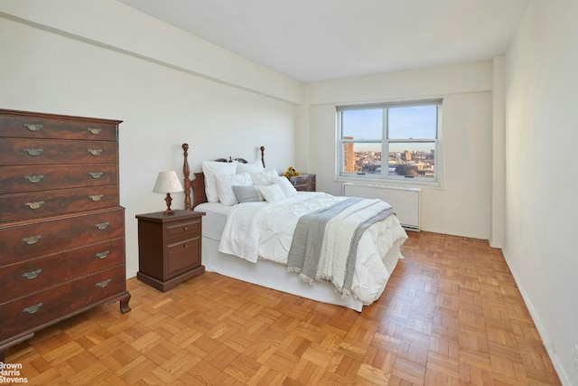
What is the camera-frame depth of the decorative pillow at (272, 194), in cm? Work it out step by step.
Edges: (255, 186), (285, 197)
True size across the view ≈ 36.7 cm
Size in pixels = √((285 − 255)² + (197 − 186)²) = 32 px
Focal length ≈ 300 px
Distance from the camera = focal length × true size / size in pixels = 300 × 36.7 / 32 = 344.1 cm
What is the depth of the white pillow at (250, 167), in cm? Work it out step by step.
Edges: (236, 171), (264, 167)
True size across the view ≈ 38.2 cm
Size in pixels = √((264 − 236)² + (171 − 167)²) = 28 px
Distance from the camera = focal length × true size / size in pixels = 300 × 38.2 / 28 = 409.3 cm
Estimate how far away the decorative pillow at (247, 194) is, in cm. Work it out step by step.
Edges: (232, 186), (263, 200)
True size across the view ≈ 39.6 cm
Size in pixels = √((263 − 232)² + (200 − 186)²) = 34 px
Distance from the camera = focal length × true size / size in pixels = 300 × 39.6 / 34 = 349.4 cm
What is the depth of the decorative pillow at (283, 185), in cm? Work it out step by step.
Edges: (276, 176), (293, 194)
True size across the view ≈ 33.0 cm
Size in pixels = √((293 − 276)² + (194 − 176)²) = 25 px
Distance from the camera = focal length × true size / size in pixels = 300 × 33.0 / 25 = 396.0 cm
